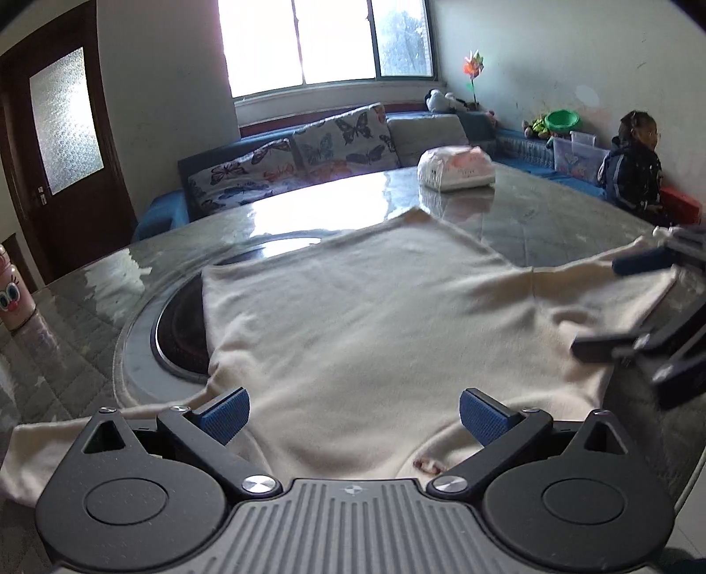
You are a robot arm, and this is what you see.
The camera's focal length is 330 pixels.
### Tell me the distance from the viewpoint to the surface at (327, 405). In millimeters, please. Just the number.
186

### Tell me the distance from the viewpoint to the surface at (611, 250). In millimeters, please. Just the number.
308

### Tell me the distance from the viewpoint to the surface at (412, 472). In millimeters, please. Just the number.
138

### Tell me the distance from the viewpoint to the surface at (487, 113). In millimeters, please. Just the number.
2162

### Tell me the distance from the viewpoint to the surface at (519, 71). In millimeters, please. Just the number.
1769

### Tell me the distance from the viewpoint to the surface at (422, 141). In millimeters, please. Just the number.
1905

